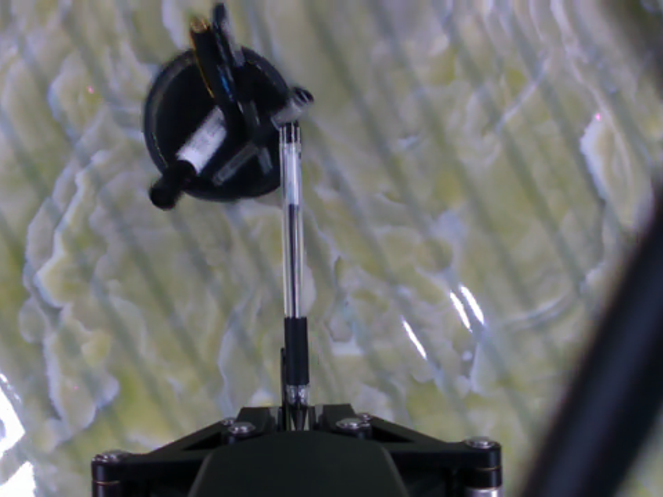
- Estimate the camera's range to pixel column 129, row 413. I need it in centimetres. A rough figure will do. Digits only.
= 49
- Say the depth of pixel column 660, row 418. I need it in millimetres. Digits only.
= 498
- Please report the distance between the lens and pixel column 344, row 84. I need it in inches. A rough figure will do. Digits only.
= 18
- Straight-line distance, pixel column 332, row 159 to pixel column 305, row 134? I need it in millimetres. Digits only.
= 27
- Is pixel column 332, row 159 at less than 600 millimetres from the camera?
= Yes
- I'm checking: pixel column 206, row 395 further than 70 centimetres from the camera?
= No
